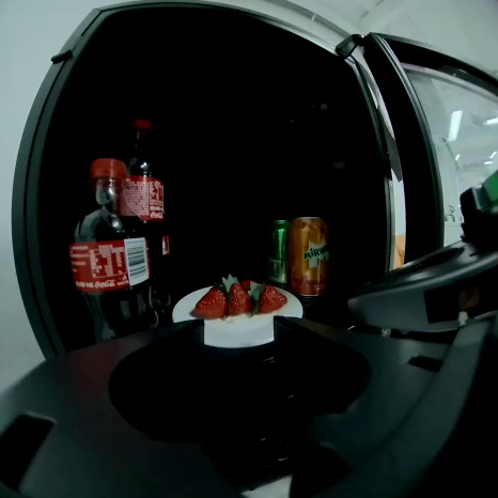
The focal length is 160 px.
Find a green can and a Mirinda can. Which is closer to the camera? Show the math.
Green can: at (277, 251), depth: about 26.1 cm
Mirinda can: at (309, 253), depth: about 20.3 cm
Compare the depths: 20.3 < 26.1
Closer: Mirinda can
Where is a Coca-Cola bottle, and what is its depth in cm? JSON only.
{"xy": [110, 255], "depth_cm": 8.7}
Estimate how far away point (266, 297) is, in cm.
16.5
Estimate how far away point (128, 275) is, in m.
0.096
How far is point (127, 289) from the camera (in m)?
0.095
